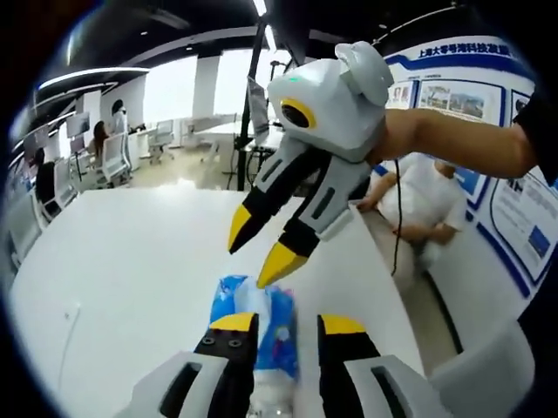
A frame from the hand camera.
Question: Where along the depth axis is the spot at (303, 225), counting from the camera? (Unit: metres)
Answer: 0.140 metres.

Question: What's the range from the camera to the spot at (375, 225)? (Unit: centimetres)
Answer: 78.6 centimetres.

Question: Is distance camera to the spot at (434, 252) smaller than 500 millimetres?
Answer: No.

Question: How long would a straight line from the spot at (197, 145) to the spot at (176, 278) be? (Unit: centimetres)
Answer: 423.1 centimetres.

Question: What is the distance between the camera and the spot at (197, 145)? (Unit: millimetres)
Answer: 3496 millimetres.

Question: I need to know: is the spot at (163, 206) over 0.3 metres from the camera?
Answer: Yes.

